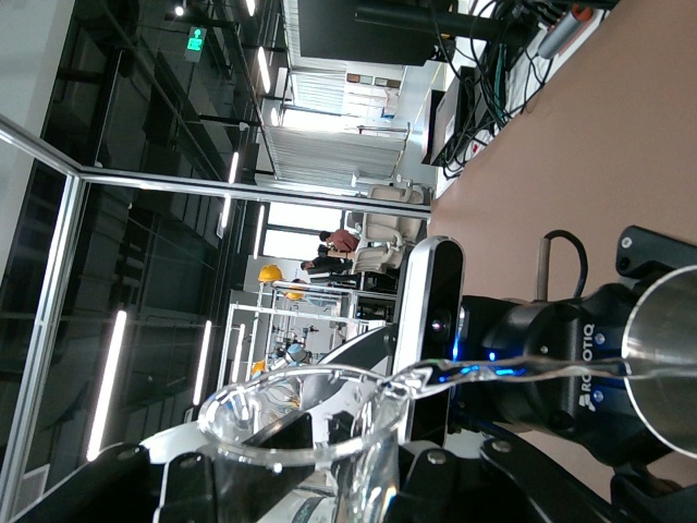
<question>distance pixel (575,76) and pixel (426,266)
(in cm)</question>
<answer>About 56.2 centimetres</answer>
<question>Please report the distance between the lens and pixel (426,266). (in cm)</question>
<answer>About 18.7 centimetres</answer>
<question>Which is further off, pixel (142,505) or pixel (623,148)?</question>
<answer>Pixel (623,148)</answer>
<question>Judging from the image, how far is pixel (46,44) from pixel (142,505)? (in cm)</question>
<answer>About 336.1 centimetres</answer>
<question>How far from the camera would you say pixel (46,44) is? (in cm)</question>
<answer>About 255.7 centimetres</answer>
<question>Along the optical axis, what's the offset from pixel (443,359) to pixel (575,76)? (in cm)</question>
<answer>About 40.1 centimetres</answer>
